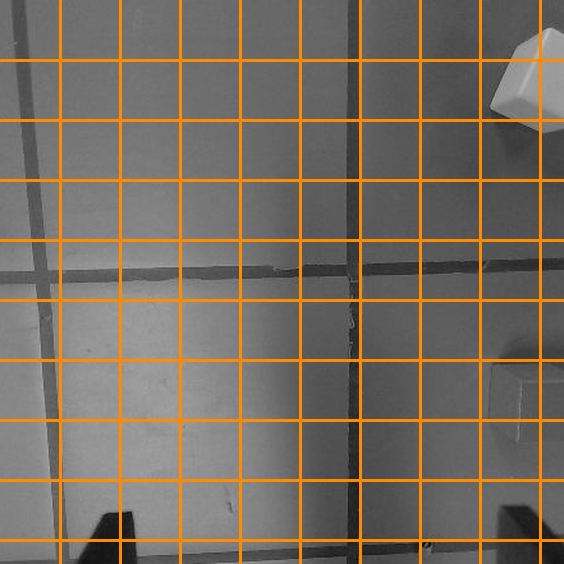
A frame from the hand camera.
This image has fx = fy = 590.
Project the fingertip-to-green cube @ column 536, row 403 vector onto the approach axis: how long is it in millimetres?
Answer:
275
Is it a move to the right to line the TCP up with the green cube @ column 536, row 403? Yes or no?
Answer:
Yes.
